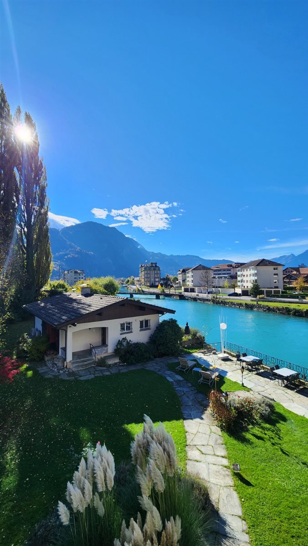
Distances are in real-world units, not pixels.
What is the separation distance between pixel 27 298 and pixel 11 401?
58.4 feet

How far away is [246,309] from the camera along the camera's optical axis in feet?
171

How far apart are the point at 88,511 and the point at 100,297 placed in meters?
13.7

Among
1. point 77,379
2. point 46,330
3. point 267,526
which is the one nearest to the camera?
point 267,526

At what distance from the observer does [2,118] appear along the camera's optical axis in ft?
66.2

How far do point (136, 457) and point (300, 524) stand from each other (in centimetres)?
388

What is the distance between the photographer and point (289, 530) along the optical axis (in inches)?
156

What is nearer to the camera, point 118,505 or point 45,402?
point 118,505

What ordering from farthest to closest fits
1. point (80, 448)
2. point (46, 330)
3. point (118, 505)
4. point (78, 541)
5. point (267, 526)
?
point (46, 330) → point (80, 448) → point (267, 526) → point (118, 505) → point (78, 541)

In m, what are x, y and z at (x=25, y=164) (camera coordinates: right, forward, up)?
(-14.60, 24.83, 12.38)

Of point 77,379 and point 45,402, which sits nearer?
point 45,402

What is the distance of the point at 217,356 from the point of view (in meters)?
14.8

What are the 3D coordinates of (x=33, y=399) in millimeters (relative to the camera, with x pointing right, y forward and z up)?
(-4857, 8789, -5076)

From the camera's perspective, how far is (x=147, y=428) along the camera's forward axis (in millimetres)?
3047

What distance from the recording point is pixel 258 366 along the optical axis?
1350 cm

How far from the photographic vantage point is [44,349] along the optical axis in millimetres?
13516

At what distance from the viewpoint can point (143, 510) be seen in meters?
3.11

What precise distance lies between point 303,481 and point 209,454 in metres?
2.17

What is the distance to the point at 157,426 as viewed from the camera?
9.53 ft

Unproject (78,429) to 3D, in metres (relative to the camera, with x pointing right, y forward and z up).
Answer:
(-2.38, 6.91, -4.95)

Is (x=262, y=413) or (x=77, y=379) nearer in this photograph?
(x=262, y=413)

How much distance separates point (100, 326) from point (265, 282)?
75.7m

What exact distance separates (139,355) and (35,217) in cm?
2153
